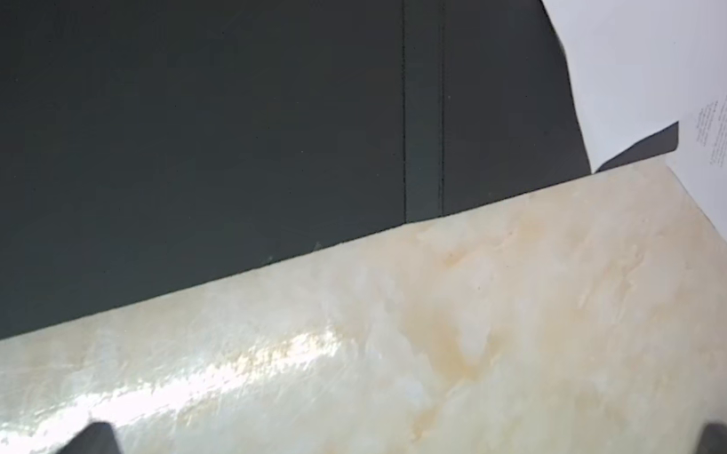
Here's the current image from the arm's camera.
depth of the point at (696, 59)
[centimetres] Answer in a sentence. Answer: The point at (696, 59) lies at roughly 39.6 cm from the camera.
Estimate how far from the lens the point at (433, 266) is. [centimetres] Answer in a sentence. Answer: The estimated depth of the point at (433, 266) from the camera is 28.0 cm.
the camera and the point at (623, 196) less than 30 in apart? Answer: Yes.
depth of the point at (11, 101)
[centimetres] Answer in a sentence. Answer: In camera coordinates, the point at (11, 101) has a depth of 16.4 cm.
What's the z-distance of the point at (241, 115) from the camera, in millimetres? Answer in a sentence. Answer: From the viewpoint of this photo, the point at (241, 115) is 204 mm away.
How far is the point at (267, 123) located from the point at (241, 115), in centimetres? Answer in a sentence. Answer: From the point at (267, 123) to the point at (241, 115) it is 1.1 cm.
